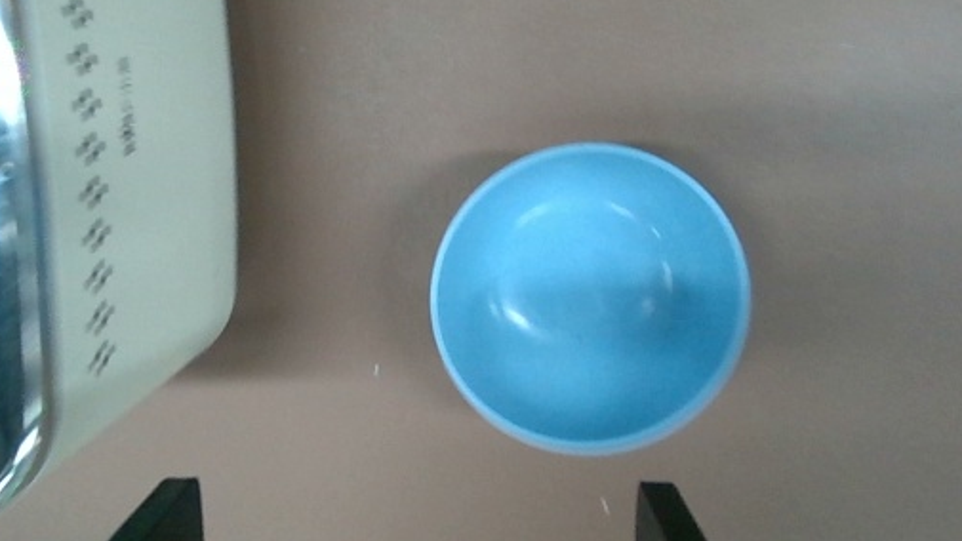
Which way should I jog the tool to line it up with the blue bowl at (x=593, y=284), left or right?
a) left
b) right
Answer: b
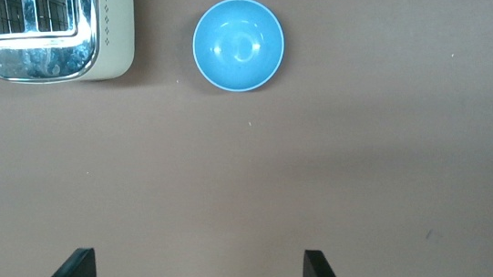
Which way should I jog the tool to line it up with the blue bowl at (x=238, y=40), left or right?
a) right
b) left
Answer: a
